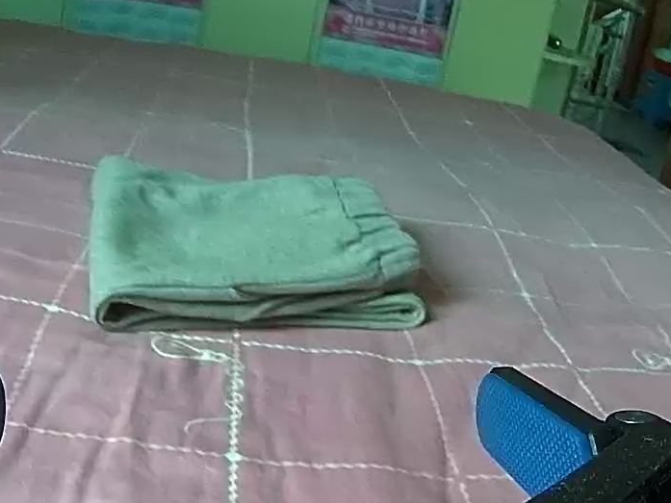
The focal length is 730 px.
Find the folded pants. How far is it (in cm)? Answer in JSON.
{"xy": [254, 247], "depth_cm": 59.8}
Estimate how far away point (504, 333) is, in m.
0.557
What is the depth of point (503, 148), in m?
1.264
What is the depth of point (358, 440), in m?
0.411
